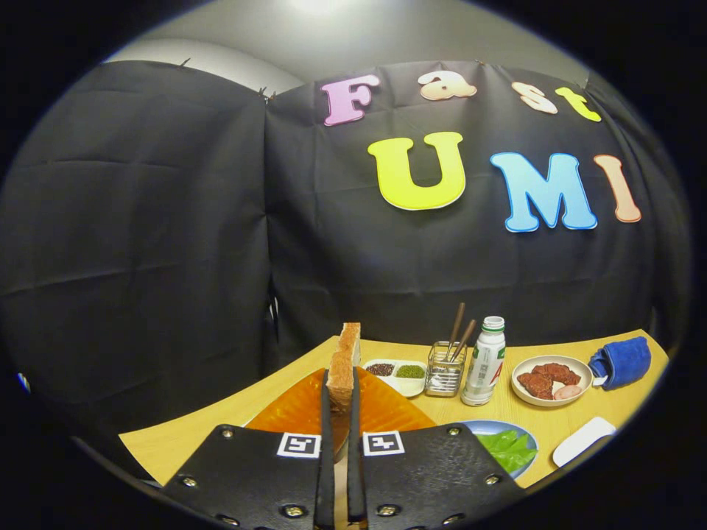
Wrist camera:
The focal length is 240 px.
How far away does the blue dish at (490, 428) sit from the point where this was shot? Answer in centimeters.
about 24.8cm

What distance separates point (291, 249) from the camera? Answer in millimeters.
about 858mm

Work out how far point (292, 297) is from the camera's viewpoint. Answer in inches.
about 34.7in

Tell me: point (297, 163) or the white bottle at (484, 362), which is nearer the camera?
the white bottle at (484, 362)

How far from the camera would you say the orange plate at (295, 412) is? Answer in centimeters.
about 8.3cm

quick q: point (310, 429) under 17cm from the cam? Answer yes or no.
yes

